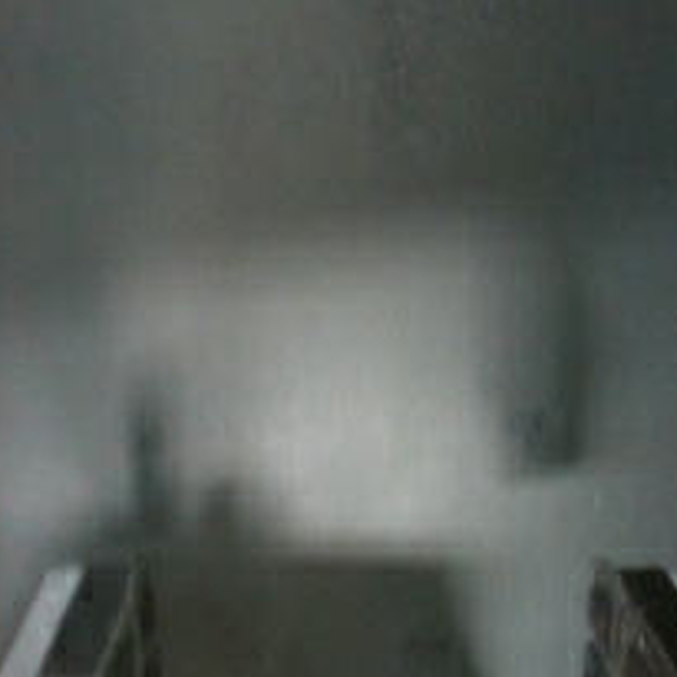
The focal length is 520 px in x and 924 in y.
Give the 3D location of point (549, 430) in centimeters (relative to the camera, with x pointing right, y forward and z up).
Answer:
(3.8, 9.4, -0.9)

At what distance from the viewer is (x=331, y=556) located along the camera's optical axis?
9.5cm

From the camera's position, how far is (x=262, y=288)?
84 millimetres

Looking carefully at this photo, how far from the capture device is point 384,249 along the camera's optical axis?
0.084 m

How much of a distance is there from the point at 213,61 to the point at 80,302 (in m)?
0.030

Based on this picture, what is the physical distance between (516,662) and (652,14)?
6.9cm

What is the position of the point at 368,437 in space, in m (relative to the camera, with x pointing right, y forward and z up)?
(0.005, 0.091, -0.010)

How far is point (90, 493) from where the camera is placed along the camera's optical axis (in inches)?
3.51

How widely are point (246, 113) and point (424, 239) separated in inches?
1.19

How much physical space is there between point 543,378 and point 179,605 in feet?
0.225

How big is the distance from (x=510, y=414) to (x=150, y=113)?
6.6 cm

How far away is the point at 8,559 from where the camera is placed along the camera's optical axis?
0.091 m

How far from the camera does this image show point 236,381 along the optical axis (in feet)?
0.285

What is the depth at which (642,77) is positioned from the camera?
0.269 feet

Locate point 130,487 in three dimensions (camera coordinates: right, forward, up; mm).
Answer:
(-36, 90, -14)

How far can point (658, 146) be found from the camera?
0.277 feet

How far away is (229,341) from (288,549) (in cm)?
2.5

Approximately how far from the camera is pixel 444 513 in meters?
0.095
